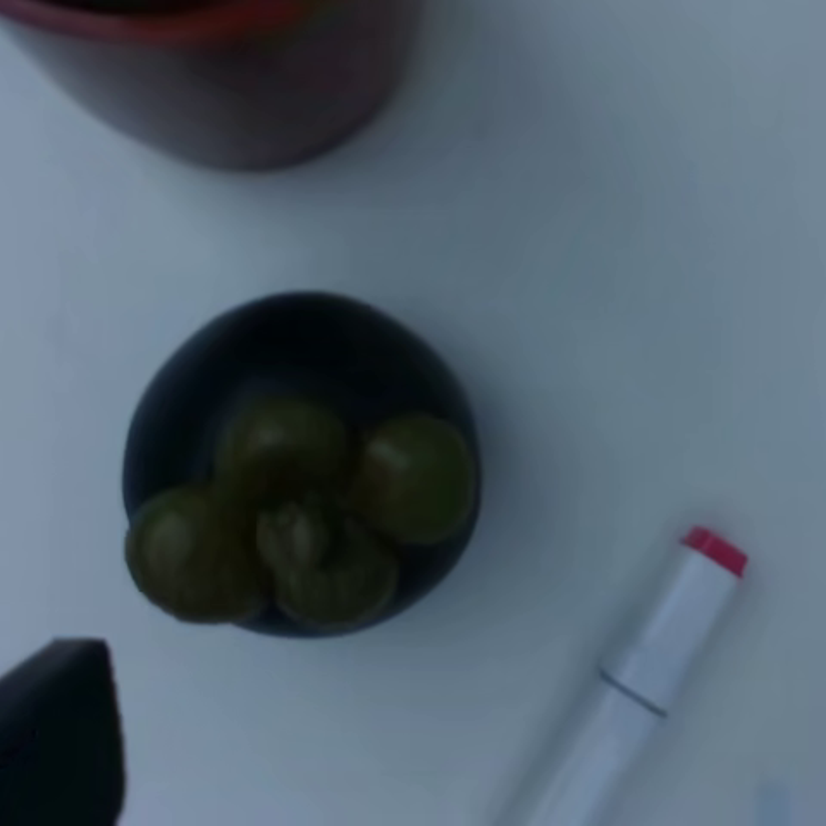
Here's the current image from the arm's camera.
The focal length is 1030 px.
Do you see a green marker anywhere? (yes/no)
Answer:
No.
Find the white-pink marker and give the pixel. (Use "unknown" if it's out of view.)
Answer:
(651, 673)
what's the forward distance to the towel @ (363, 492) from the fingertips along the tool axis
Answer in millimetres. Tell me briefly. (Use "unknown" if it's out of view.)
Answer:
unknown
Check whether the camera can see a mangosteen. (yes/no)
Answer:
Yes.
